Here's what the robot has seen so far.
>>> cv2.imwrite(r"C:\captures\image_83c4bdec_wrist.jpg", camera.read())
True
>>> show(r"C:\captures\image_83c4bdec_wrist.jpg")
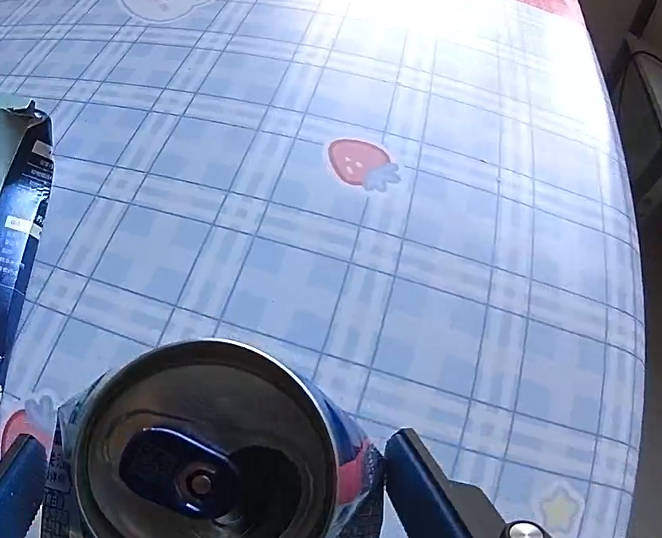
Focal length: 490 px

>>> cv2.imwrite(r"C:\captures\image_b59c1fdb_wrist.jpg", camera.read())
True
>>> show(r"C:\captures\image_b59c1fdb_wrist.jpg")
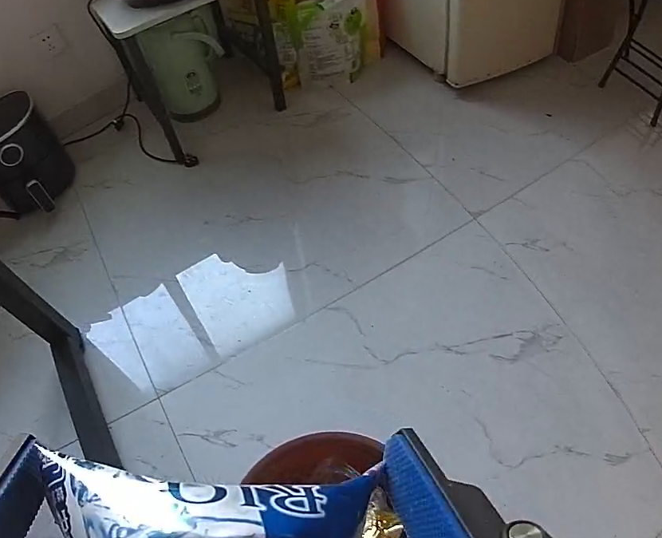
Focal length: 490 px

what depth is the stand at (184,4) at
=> 93.4 cm
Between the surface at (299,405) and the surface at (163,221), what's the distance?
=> 57.5 cm
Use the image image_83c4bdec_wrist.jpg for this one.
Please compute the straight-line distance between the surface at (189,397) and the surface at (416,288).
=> 9.8 cm
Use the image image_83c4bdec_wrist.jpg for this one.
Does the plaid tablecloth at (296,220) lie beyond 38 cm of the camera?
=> no
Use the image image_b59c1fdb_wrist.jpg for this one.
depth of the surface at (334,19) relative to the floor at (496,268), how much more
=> 18.4 cm
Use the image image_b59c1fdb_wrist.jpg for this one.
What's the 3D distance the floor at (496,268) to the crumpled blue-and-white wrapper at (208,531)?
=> 102.2 cm
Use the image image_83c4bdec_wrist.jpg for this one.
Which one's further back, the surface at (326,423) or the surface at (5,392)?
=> the surface at (5,392)
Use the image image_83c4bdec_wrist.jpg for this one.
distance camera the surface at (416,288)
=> 16.8 cm
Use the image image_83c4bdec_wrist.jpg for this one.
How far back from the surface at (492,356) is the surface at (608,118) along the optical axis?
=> 7.2 cm
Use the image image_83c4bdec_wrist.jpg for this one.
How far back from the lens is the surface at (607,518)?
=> 13.4 cm
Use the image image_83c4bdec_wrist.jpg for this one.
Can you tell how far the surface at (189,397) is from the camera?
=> 9.2 cm
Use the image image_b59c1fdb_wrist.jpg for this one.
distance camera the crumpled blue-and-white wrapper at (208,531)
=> 8.2 cm
